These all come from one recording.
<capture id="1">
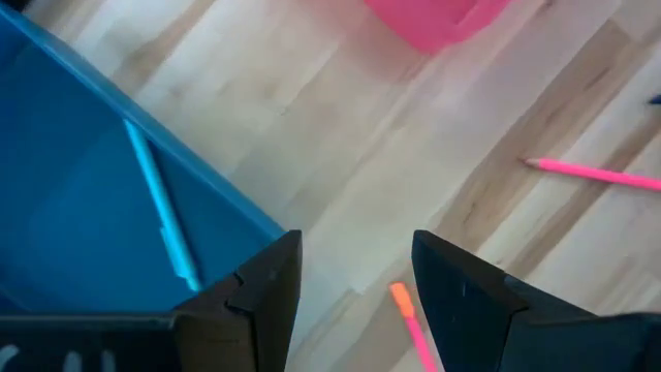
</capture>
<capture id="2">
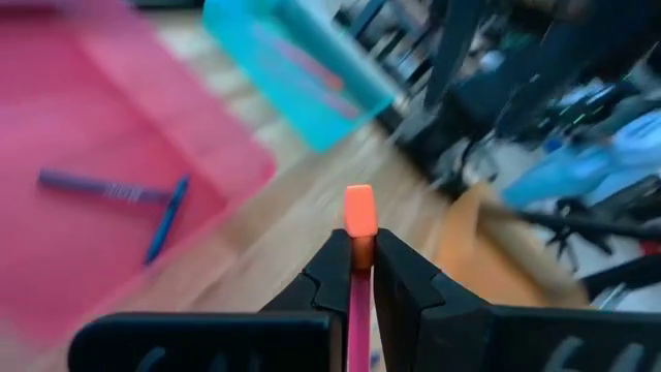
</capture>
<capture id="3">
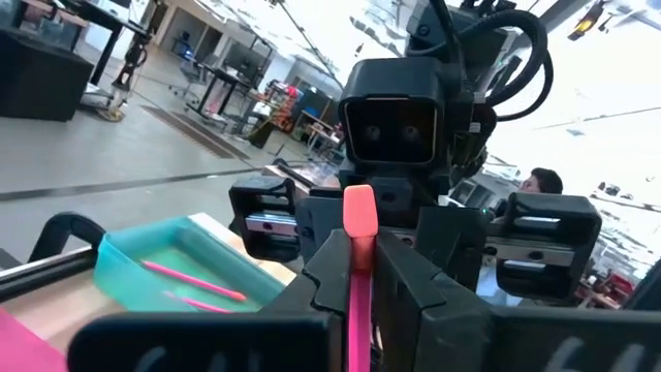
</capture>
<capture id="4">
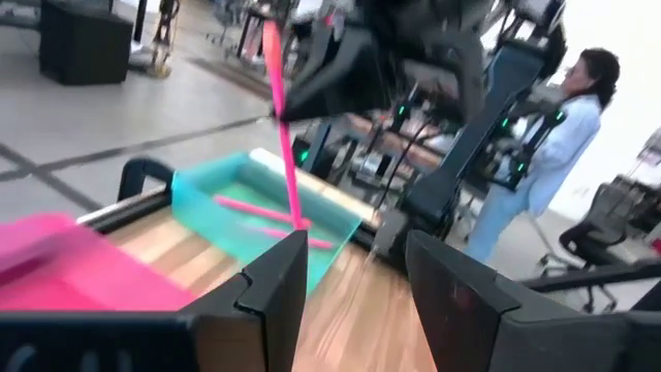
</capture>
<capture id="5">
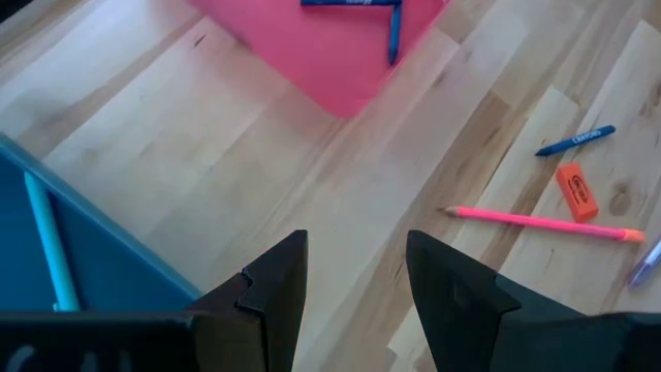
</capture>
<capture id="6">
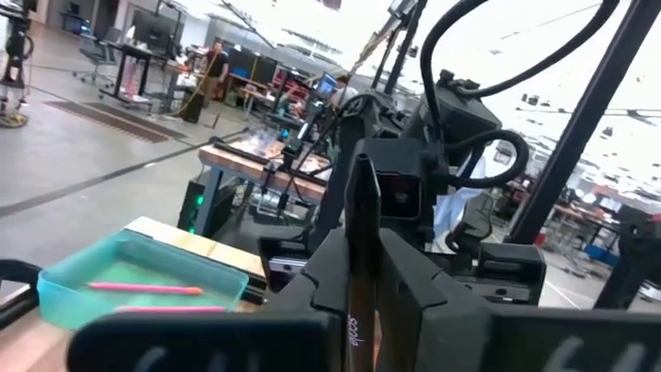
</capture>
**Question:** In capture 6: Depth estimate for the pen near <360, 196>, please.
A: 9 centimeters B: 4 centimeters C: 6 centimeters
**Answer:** A: 9 centimeters

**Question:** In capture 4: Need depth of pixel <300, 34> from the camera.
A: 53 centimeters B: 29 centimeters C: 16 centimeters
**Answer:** B: 29 centimeters

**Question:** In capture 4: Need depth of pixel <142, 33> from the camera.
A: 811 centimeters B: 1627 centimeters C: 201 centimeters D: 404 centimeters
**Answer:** D: 404 centimeters

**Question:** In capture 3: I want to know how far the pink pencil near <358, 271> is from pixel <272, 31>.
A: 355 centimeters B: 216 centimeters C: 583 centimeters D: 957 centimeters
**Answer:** C: 583 centimeters

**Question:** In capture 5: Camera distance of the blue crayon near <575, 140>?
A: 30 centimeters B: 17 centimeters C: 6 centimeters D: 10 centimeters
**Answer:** A: 30 centimeters

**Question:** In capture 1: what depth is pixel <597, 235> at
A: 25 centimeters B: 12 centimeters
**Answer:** A: 25 centimeters

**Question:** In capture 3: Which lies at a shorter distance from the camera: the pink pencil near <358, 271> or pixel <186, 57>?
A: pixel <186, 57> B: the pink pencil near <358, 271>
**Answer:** B: the pink pencil near <358, 271>

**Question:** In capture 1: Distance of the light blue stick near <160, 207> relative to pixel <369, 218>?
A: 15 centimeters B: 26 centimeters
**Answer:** A: 15 centimeters

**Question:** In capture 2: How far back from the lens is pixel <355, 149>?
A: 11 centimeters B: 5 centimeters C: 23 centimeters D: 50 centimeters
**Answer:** D: 50 centimeters

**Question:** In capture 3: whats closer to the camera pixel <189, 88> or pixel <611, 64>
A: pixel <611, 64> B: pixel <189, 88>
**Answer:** A: pixel <611, 64>

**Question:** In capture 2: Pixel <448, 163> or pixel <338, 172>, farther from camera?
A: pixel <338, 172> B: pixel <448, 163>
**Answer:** B: pixel <448, 163>

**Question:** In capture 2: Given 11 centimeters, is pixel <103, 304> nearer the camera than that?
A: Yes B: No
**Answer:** B: No

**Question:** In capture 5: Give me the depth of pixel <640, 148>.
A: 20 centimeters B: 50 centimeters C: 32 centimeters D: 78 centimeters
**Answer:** C: 32 centimeters

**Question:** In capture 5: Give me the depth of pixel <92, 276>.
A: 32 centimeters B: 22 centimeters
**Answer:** B: 22 centimeters

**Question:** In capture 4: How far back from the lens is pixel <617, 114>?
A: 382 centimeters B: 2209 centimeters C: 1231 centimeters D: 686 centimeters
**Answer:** A: 382 centimeters

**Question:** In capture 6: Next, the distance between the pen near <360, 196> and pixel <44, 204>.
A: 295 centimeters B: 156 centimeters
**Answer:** A: 295 centimeters

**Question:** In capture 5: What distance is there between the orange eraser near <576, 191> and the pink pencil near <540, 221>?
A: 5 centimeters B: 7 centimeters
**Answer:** A: 5 centimeters

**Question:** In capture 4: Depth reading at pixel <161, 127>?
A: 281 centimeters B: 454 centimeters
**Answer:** A: 281 centimeters

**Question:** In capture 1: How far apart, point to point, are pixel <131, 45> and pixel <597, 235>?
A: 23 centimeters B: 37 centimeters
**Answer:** B: 37 centimeters

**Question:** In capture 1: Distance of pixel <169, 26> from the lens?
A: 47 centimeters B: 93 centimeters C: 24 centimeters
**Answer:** C: 24 centimeters

